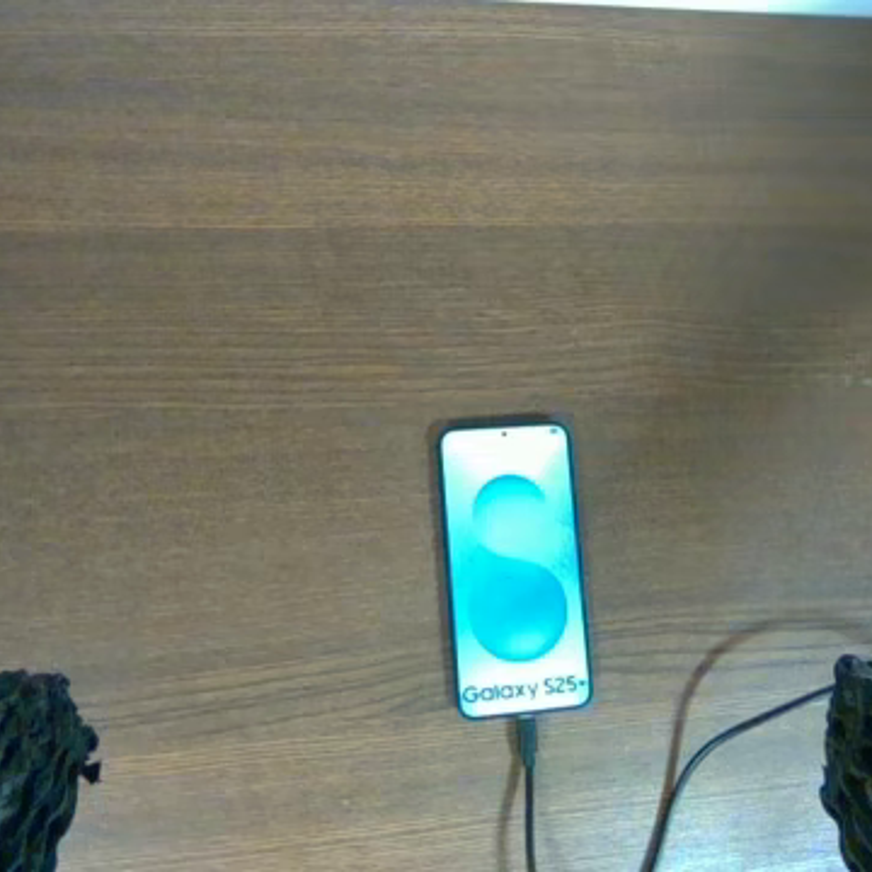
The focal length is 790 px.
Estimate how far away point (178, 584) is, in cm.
41.5
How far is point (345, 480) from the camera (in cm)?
43.6
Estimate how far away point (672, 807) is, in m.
0.44
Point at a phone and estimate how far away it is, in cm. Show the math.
Pixel: (502, 459)
Edge pixels: (502, 423), (527, 712)
Size in the image = sqrt((527 - 502)^2 + (712 - 423)^2) = 290 px
Actual size: about 15.9 cm
Distance from the camera = focal length * actual size / size in the image = 790 * 15.9 / 290 = 43.3 cm
